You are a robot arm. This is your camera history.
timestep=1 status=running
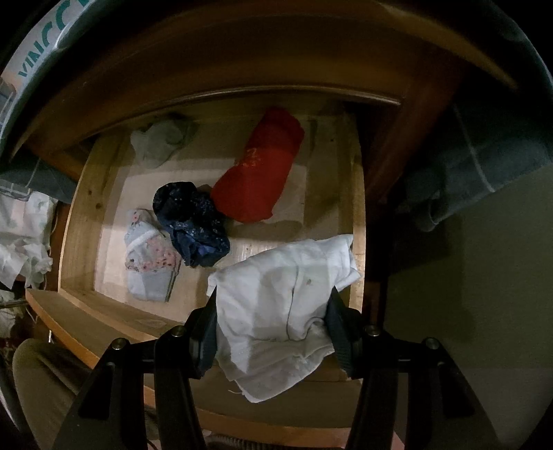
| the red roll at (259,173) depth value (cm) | 18.7 |
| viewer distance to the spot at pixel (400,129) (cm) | 11.1 |
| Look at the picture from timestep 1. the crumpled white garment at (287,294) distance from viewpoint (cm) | 9.9 |
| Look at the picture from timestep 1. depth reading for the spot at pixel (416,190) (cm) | 15.2 |
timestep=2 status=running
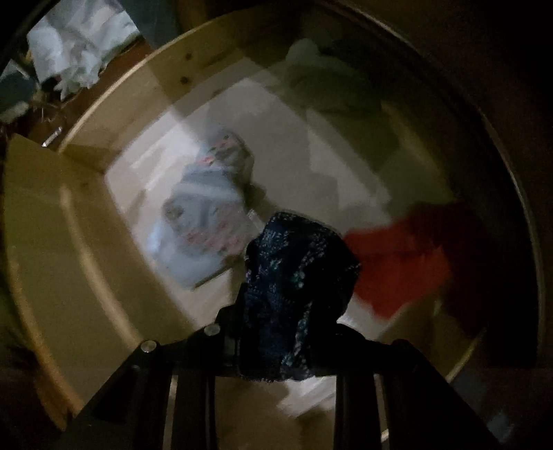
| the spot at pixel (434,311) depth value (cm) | 14.8 |
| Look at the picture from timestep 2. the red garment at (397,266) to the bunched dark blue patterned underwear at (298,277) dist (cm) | 14.3 |
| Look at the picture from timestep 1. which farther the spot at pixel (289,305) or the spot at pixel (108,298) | spot at pixel (108,298) |
